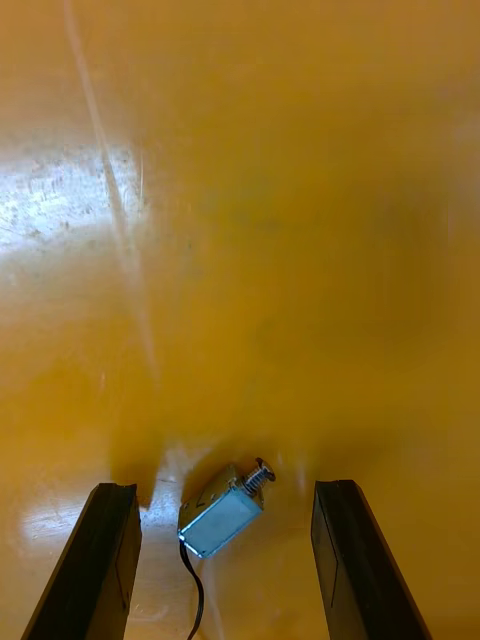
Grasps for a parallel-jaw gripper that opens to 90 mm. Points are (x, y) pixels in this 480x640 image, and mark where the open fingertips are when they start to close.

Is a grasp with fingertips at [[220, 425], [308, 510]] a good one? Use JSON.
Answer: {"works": false, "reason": "slips"}

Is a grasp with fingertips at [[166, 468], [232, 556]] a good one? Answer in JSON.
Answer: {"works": true}

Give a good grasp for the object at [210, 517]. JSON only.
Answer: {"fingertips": [[183, 452], [266, 539]]}

